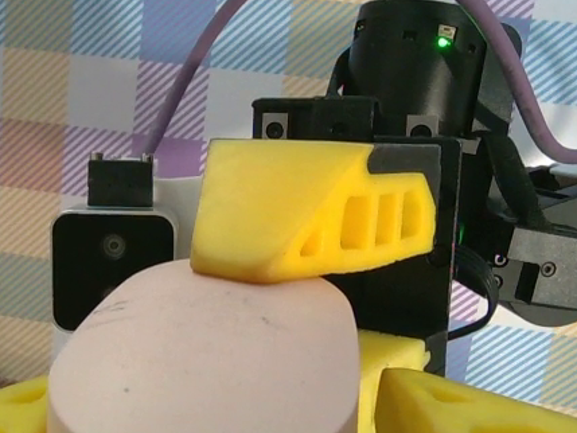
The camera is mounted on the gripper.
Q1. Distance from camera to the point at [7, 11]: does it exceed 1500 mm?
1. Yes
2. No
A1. 2.

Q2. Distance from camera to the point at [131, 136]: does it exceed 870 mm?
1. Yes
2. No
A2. 2.

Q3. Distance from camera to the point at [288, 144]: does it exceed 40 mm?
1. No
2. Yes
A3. 2.

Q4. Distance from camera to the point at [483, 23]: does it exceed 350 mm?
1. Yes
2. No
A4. 2.

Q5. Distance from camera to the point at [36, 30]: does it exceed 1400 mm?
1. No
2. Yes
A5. 1.

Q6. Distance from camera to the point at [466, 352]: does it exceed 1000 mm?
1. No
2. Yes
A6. 1.

